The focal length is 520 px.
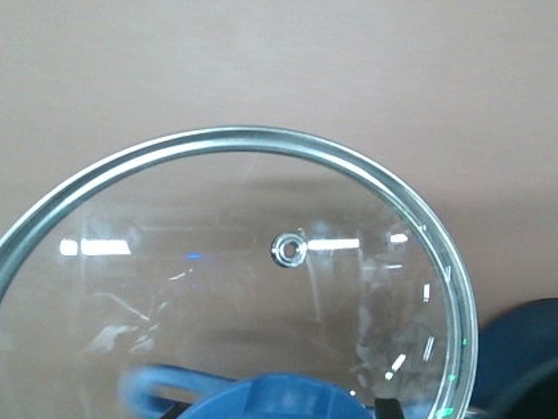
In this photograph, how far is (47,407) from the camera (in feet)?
0.889

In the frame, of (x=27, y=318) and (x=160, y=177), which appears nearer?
(x=27, y=318)

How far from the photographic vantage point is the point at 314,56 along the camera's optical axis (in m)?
0.309

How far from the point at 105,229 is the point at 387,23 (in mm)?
213

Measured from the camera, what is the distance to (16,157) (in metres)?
0.328

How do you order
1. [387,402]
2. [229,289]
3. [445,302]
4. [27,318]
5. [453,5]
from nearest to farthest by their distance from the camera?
[387,402] < [445,302] < [27,318] < [453,5] < [229,289]

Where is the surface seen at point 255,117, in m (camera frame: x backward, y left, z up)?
(-0.316, 0.014, 0.055)

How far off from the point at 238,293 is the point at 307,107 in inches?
4.93

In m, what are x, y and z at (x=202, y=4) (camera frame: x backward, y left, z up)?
(-0.308, 0.044, 0.120)

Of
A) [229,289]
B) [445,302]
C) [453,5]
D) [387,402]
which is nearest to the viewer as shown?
[387,402]

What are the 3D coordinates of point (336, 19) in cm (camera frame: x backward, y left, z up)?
(-30.5, -3.4, 11.2)

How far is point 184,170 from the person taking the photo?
322 mm

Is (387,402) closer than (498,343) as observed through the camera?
Yes

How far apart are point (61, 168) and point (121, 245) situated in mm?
59

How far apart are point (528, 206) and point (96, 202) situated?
0.871ft

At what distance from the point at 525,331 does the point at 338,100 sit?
177 millimetres

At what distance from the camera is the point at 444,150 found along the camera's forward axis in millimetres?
312

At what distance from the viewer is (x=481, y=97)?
0.306 m

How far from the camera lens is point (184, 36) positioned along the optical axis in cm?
31.1

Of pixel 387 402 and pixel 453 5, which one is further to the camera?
pixel 453 5

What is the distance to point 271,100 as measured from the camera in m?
0.314

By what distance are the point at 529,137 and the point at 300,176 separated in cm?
14.3

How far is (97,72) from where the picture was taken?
31.8 centimetres
